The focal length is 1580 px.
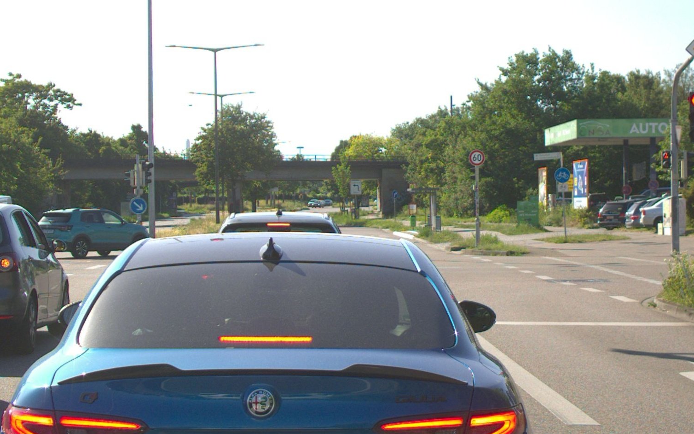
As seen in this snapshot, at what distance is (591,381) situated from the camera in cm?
1431

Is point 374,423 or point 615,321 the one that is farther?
point 615,321

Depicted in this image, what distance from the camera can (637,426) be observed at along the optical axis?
11.3 metres

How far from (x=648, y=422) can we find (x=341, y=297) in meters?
6.78

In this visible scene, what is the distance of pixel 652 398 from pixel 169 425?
909cm

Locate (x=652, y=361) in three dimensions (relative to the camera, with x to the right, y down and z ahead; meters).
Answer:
(3.16, 1.48, 16.30)

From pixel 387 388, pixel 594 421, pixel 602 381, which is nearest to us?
pixel 387 388

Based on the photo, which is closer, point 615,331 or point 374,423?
point 374,423

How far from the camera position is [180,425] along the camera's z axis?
452 cm

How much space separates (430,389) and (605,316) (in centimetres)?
1812

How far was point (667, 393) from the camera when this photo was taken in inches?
529

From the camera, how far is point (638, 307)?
24559 millimetres

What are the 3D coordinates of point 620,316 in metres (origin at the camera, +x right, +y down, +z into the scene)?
(3.89, 1.41, 22.47)

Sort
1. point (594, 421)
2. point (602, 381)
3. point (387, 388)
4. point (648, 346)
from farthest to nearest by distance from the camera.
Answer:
point (648, 346) → point (602, 381) → point (594, 421) → point (387, 388)

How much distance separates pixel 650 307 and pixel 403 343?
20.2 m

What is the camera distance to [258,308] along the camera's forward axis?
470 cm

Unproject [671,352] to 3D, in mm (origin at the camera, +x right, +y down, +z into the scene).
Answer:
(3578, 1480, 17431)

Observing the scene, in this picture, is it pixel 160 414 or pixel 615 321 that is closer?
pixel 160 414

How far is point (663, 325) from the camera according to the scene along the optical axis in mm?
20841

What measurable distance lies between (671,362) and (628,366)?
76 centimetres

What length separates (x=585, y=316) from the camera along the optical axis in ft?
74.1

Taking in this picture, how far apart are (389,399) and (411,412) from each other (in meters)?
0.07

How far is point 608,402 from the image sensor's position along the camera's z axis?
12.7 m
